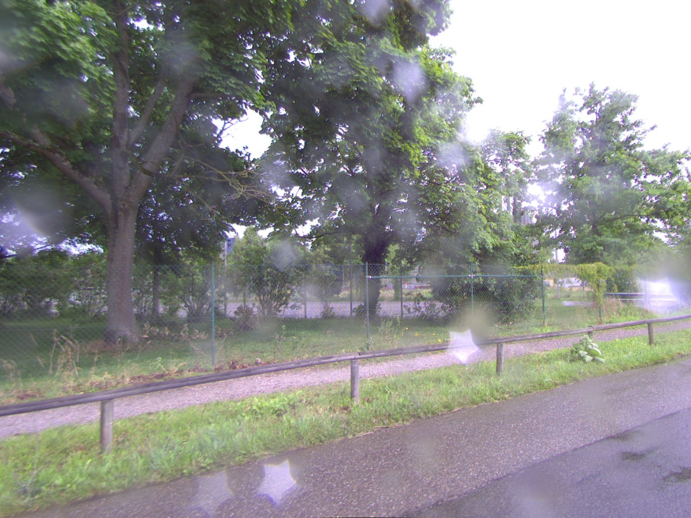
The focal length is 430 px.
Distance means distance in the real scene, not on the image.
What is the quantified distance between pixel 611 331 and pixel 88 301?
996 inches

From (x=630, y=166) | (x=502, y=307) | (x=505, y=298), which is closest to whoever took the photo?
(x=505, y=298)

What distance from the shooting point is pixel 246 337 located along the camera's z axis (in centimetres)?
1127

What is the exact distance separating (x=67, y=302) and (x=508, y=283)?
28577mm

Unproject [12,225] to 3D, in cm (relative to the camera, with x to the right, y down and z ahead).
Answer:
(-1734, -169, 2330)

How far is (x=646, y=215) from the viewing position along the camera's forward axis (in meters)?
19.9

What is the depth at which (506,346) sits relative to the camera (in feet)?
27.9

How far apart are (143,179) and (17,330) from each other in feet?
33.1

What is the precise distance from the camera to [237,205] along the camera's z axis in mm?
16225

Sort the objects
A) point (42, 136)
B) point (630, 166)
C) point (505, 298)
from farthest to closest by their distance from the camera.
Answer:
point (630, 166) > point (505, 298) > point (42, 136)

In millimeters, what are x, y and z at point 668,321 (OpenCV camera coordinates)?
(9767, 1829, 12302)

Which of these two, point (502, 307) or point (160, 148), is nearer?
point (160, 148)

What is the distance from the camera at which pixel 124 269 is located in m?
10.7

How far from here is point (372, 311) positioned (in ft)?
56.2

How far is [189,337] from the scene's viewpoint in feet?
37.3

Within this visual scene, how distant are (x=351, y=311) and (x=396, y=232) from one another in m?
3.95

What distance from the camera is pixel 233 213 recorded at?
16.2 metres

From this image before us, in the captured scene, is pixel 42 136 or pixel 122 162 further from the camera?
pixel 122 162

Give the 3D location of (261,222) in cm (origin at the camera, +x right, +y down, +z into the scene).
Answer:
(-362, -149, 1863)

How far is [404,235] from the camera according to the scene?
18.3m

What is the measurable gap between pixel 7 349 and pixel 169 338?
12.5 feet

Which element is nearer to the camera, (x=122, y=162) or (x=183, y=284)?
(x=122, y=162)

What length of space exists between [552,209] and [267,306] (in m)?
15.8
